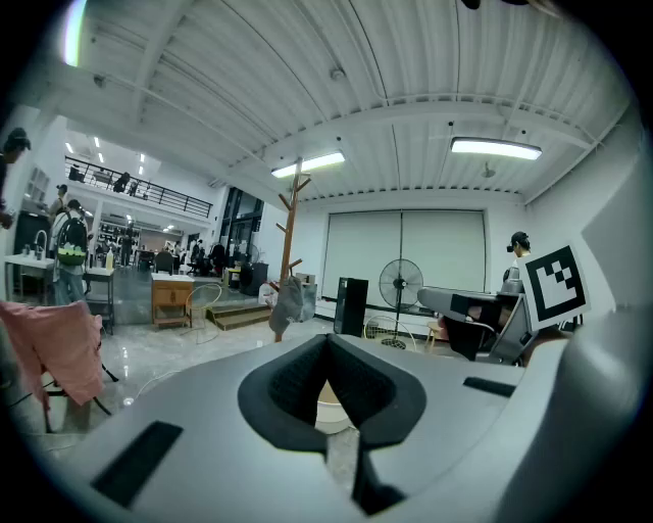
- the coat stand seen at x=288, y=246 depth value: 0.77 metres
- lens-to-surface at x=463, y=222 distance: 2.75 metres
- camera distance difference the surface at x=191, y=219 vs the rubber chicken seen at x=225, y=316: not visible
